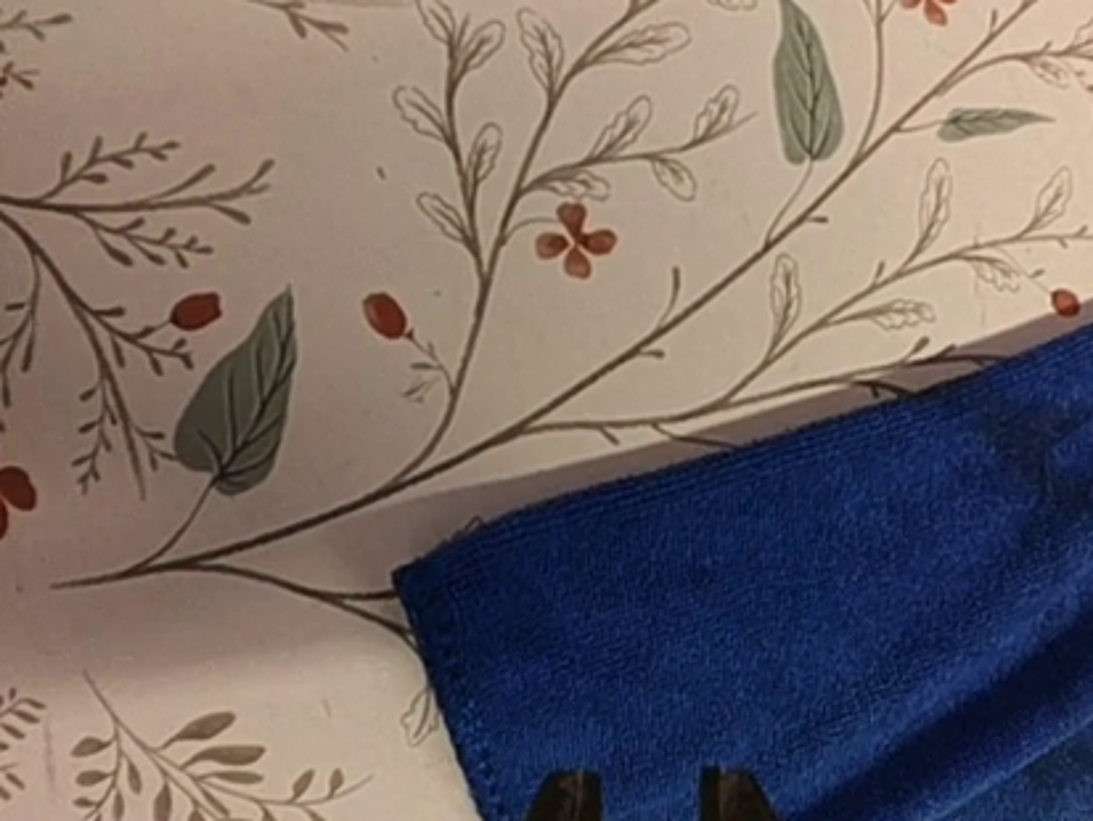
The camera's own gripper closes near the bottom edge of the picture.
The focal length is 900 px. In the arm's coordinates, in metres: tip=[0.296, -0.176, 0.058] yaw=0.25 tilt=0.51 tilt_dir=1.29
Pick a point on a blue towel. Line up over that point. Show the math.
Blue towel: pixel (993, 615)
Going straight down, the gripper lands at: (565, 657)
Error right in the picture ≈ 0.084 m
Error up in the picture ≈ -0.002 m
Picture right, in the arm's axes = (cos(yaw), sin(yaw)) = (cos(0.25), sin(0.25)) = (0.969, 0.247)
Picture up, in the arm's axes = (-sin(yaw), cos(yaw)) = (-0.247, 0.969)
Move = error right × picture right + error up × picture up = 0.084 × (0.969, 0.247) + (-0.002) × (-0.247, 0.969) = (0.082, 0.019) m
Goal = tip + move = (0.296, -0.176) + (0.082, 0.019) = (0.378, -0.157) m
Distance to move = √(0.082² + 0.019²) = 0.084 m
Lined up to begin with (within 0.02 m)? 0.084 ≥ 0.02, so no
